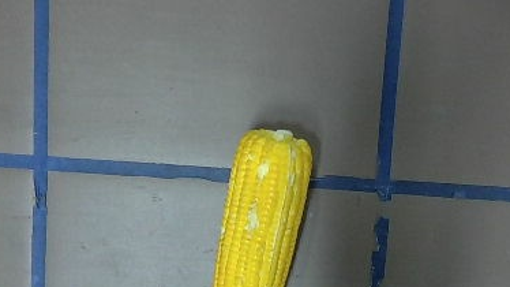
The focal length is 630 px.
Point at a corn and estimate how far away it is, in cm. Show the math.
Location: (270, 172)
Edge pixels: (218, 256), (289, 269)
Span in the image = √((289 − 218)² + (269 − 256)²) = 72 px
True span ≈ 4.7 cm
Distance = focal length × true span ÷ span in the image = 630 × 4.7 ÷ 72 = 41.1 cm
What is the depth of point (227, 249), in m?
0.405
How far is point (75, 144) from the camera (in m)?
0.441
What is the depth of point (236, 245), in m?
0.401
